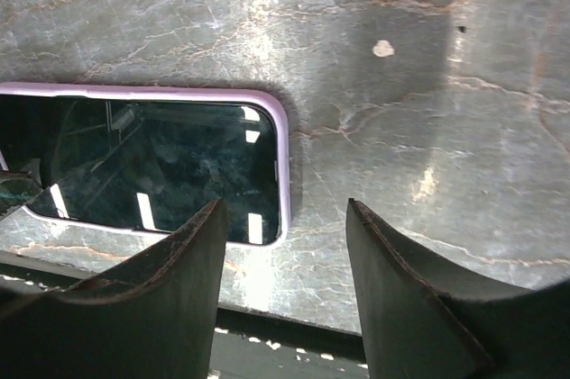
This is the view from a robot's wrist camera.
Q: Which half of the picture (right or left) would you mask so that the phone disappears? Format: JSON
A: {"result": "left"}
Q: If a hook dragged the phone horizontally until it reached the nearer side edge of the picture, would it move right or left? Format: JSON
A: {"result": "left"}
